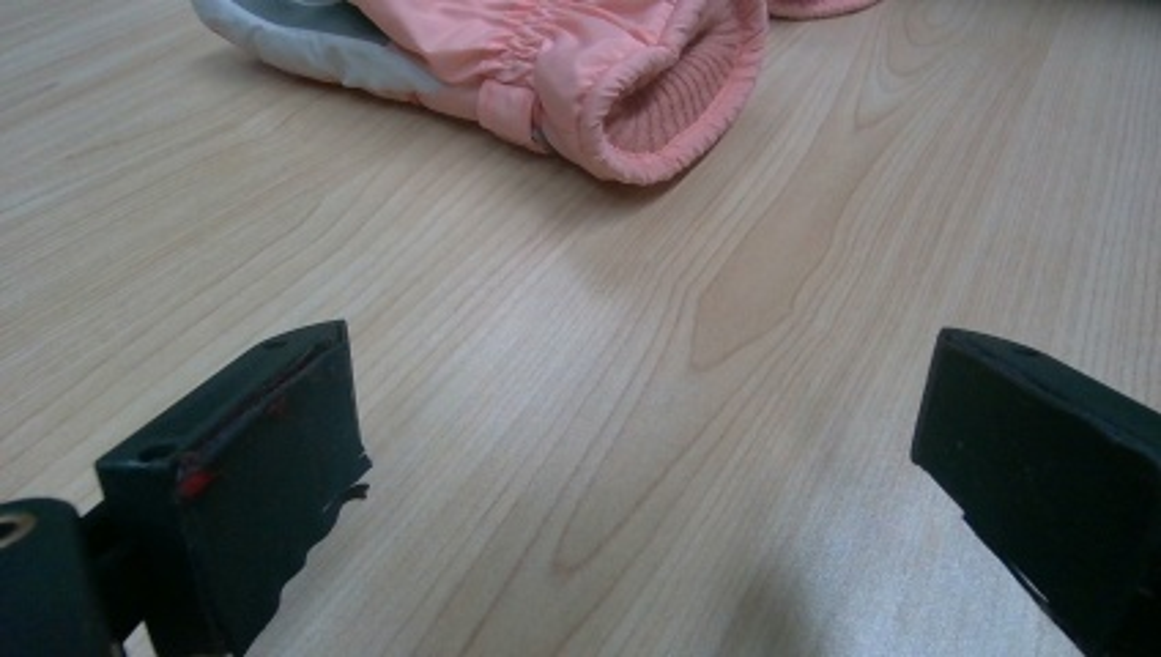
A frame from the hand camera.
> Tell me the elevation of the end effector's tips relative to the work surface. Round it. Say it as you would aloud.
Three centimetres.
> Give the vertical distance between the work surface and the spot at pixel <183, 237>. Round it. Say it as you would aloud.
Zero centimetres.
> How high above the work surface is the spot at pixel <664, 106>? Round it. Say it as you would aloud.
Two centimetres.
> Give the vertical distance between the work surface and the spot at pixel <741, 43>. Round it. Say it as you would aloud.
Three centimetres.
